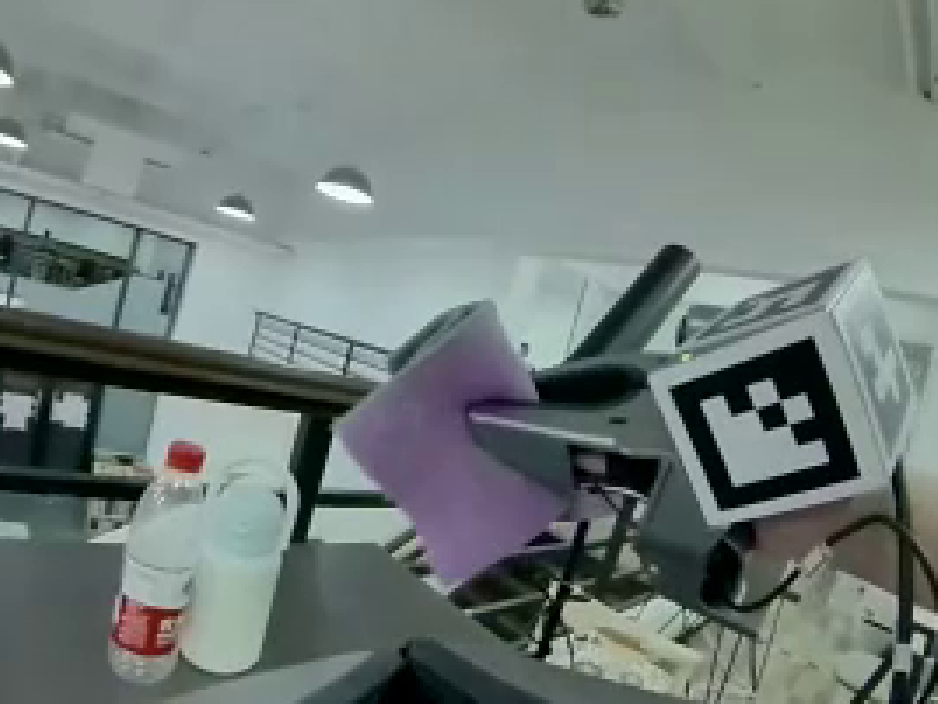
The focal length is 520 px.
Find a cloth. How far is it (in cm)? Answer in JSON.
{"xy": [460, 432], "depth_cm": 28.8}
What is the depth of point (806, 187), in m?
2.67
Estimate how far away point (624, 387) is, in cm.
26.3
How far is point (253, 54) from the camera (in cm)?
400.8
